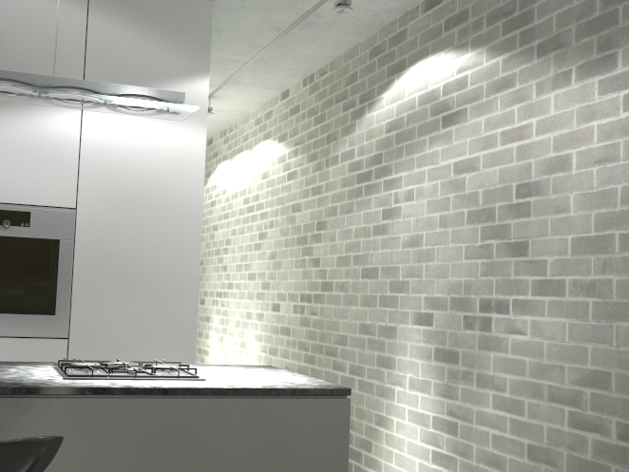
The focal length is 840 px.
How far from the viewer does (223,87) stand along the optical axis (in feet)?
22.8

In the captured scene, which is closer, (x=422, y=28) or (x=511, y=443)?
(x=511, y=443)

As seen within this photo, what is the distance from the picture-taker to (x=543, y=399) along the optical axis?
11.8 feet

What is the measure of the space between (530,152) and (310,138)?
2777 millimetres

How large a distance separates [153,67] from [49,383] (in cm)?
246

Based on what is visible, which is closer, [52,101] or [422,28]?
[52,101]

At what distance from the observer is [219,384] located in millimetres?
2910

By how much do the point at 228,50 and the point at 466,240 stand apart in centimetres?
254

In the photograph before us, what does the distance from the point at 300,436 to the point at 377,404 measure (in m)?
2.18

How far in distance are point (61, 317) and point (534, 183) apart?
2506 mm

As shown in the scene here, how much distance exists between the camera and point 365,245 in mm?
5318

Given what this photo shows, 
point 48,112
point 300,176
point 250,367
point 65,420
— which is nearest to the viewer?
point 65,420

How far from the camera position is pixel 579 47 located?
11.5ft

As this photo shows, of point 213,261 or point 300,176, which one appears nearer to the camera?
point 300,176

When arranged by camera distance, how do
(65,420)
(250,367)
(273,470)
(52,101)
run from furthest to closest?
(250,367), (52,101), (273,470), (65,420)

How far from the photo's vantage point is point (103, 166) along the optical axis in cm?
457

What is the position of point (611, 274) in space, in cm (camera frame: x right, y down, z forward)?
(113, 15, 325)

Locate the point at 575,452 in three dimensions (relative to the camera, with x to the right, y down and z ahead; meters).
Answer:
(1.03, 0.86, 3.37)

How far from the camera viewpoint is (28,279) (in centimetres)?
439

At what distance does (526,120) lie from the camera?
12.5 feet

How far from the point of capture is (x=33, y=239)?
4408 millimetres

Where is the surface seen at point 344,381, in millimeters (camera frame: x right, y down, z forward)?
(193, 944, 5478)

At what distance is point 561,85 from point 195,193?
6.88ft
